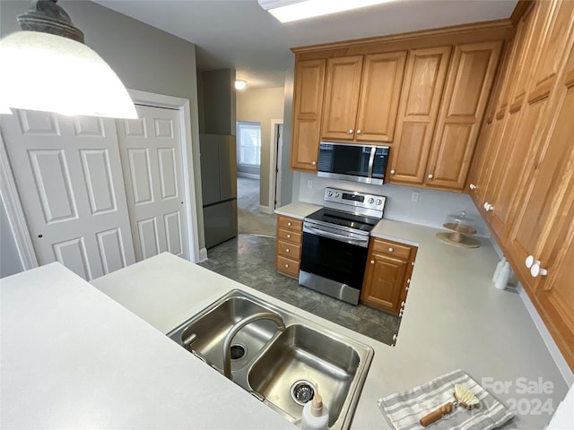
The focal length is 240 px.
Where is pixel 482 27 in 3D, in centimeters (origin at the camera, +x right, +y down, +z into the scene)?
(149, -143, 185)

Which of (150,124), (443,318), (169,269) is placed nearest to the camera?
(443,318)

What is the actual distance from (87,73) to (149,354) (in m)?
0.81

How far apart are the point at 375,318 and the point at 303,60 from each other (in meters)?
2.78

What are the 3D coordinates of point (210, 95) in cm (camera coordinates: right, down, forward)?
(-126, -196, 399)

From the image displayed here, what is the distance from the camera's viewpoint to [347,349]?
3.44ft

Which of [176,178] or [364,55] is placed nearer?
[364,55]

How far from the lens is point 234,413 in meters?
0.60

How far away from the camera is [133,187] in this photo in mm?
2486

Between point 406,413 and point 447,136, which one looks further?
point 447,136

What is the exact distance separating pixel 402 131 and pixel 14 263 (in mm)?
3336

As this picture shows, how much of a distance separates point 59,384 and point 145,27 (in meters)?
2.81

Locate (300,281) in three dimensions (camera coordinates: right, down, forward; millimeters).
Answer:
(156, 803, 2918)

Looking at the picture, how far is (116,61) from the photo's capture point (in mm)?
2102

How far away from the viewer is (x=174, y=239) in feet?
9.95

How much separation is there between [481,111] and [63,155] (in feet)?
11.1

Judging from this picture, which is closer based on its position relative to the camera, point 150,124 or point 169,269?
point 169,269

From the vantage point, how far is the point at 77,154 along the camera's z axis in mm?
2016

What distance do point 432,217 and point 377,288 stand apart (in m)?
0.95

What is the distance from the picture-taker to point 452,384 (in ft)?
2.77

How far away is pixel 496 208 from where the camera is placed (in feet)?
3.97

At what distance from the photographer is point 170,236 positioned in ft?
9.76

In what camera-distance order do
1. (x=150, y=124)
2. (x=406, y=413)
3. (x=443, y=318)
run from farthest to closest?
(x=150, y=124), (x=443, y=318), (x=406, y=413)
